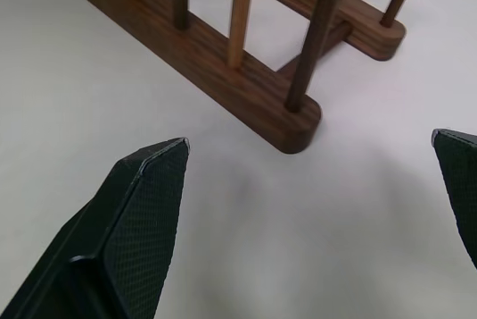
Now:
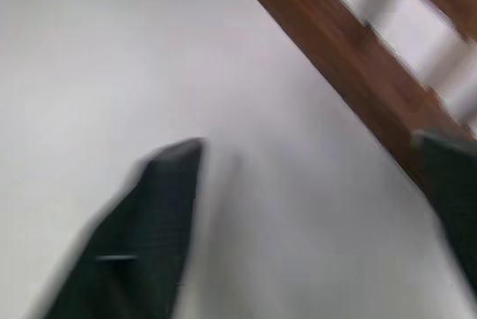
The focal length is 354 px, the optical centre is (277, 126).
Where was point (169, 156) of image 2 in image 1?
on the gripper
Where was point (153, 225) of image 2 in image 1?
on the gripper
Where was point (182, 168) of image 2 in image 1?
on the gripper
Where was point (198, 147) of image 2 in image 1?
on the gripper
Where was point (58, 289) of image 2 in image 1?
on the gripper
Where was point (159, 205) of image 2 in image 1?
on the gripper
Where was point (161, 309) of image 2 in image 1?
on the gripper
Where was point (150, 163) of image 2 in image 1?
on the gripper
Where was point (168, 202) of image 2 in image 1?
on the gripper
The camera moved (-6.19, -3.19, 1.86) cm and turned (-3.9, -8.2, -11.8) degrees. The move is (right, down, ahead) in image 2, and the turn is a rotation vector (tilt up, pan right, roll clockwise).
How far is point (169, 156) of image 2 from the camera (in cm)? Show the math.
Match in image 1: it moves with the camera, so can't triangulate
Depth by eye: about 7.9 cm
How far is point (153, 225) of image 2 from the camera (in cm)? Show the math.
Match in image 1: it moves with the camera, so can't triangulate
Depth by eye: about 6.5 cm
